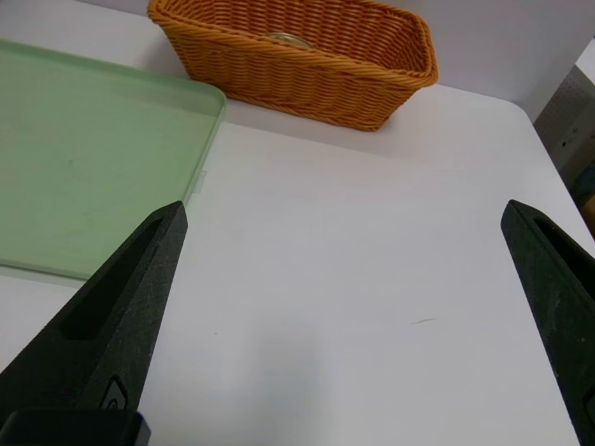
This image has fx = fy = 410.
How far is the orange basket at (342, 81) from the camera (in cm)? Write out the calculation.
Physical size ~ 26.2 cm
Opposite edges: (183, 65), (436, 65)
Size in pixels = 436 - 183 = 253 px
Distance = focal length * physical size / size in pixels = 410 * 26.2 / 253 = 42.5 cm
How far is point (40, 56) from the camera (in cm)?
43.7
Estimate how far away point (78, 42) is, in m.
0.482
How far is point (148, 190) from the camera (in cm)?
34.4
